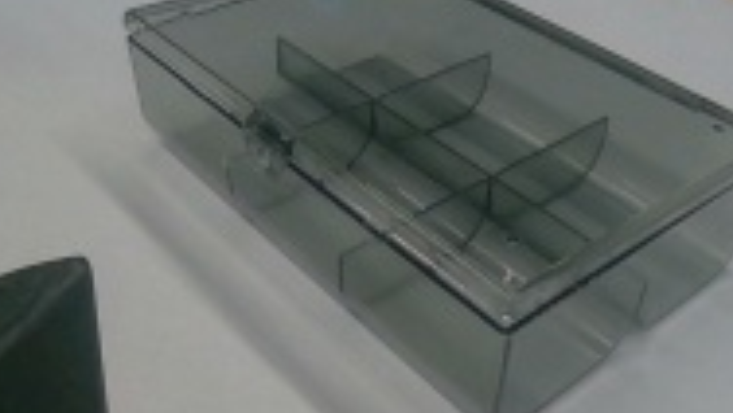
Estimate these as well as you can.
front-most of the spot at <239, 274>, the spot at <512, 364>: the spot at <512, 364>
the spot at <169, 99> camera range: 282 millimeters
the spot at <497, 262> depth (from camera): 264 millimeters
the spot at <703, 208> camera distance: 233 millimeters
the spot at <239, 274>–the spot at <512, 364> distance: 101 millimeters
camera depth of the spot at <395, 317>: 228 millimeters
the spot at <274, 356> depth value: 239 millimeters
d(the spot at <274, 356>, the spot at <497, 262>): 75 millimeters
